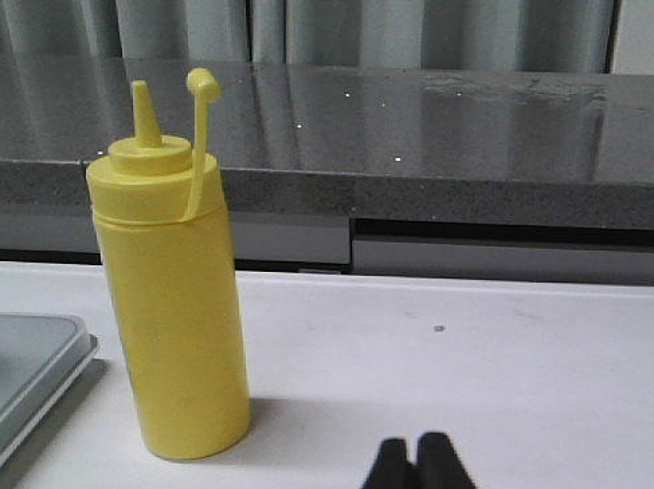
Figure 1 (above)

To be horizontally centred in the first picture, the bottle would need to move right.
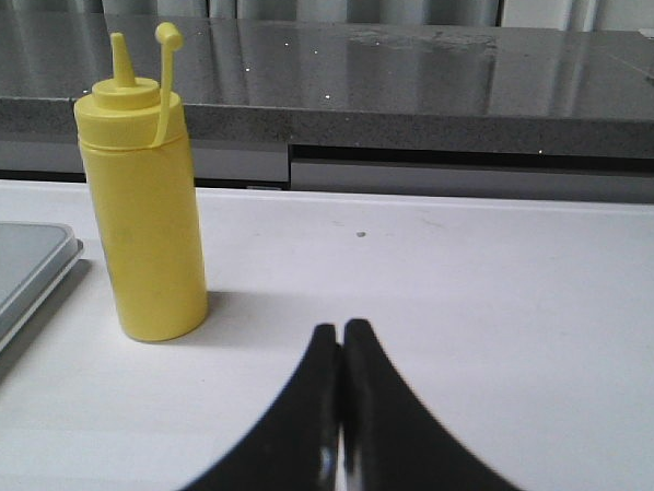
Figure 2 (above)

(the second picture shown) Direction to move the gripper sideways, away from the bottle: right.
